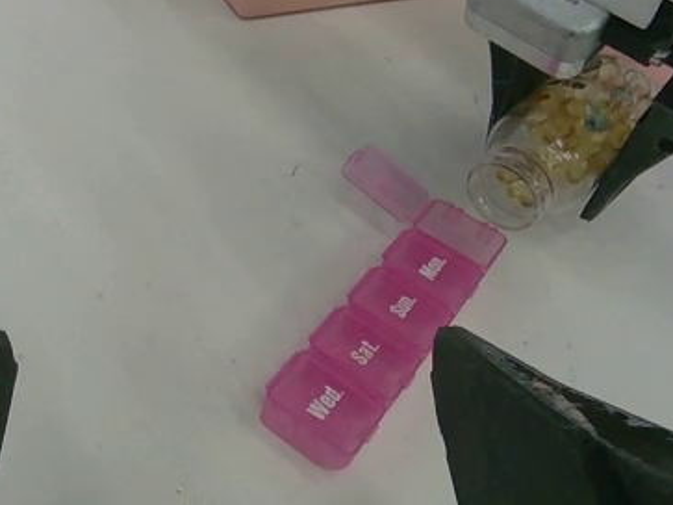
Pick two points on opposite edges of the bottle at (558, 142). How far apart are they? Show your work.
Actual span ≈ 4.6 cm
Opposite edges: (513, 110), (601, 172)
Span in the image = √((601 − 513)² + (172 − 110)²) = 108 px
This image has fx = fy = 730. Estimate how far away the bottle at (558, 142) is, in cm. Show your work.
Distance = focal length × actual span / span in the image = 730 × 4.6 / 108 = 31.1 cm
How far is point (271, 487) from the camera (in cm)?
25.9
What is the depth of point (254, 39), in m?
0.439
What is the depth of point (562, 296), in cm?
33.7
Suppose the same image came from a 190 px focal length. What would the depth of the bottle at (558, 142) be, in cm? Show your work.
Distance = focal length × actual span / span in the image = 190 × 4.6 / 108 = 8.1 cm
